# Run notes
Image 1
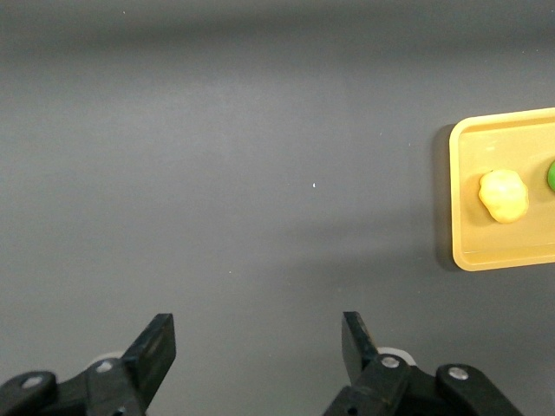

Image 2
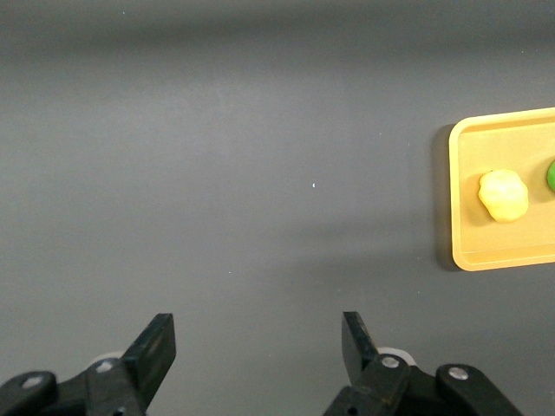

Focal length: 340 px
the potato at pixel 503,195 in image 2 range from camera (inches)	21.3
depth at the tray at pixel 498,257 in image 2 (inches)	23.4
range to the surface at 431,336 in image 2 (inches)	24.9
